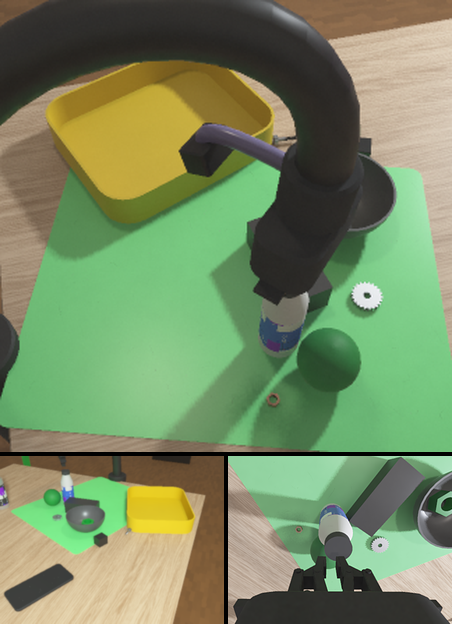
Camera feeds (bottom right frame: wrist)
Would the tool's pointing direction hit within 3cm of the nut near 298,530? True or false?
False
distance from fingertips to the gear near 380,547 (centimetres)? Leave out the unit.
19.4
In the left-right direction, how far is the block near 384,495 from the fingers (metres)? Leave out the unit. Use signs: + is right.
+0.091
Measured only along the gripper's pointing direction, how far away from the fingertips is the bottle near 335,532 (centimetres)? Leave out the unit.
2.9
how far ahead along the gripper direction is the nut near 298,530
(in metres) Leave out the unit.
0.149
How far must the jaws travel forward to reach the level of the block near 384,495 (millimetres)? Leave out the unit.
110
